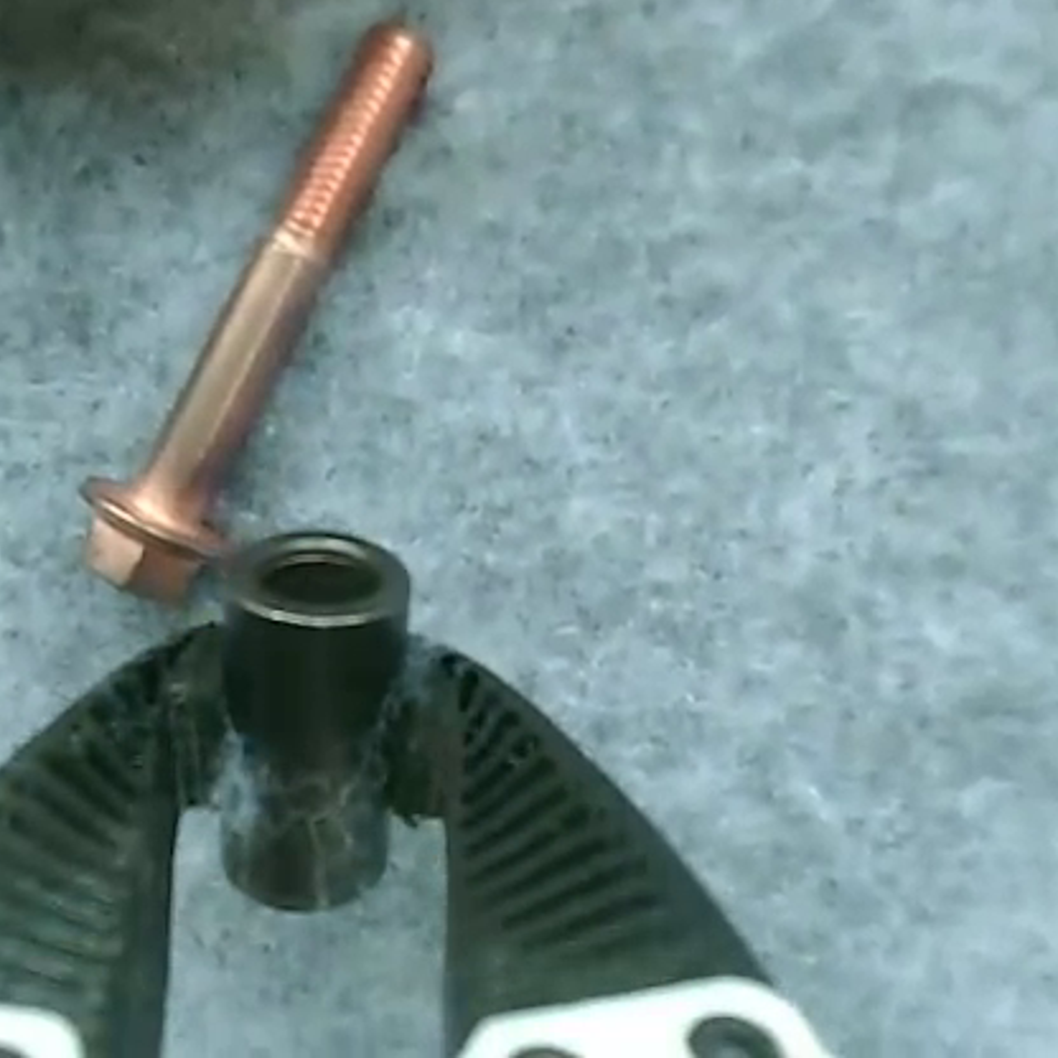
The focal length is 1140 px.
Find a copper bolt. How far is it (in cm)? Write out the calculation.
Location: (151, 537)
Opposite edges: (114, 581), (427, 80)
Span in the image = √((427 − 114)² + (581 − 80)²) = 591 px
True span ≈ 7.3 cm
Distance from the camera = focal length × true span ÷ span in the image = 1140 × 7.3 ÷ 591 = 14.1 cm
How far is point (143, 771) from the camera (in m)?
0.101
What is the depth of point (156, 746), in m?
0.105
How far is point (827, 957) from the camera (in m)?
0.134
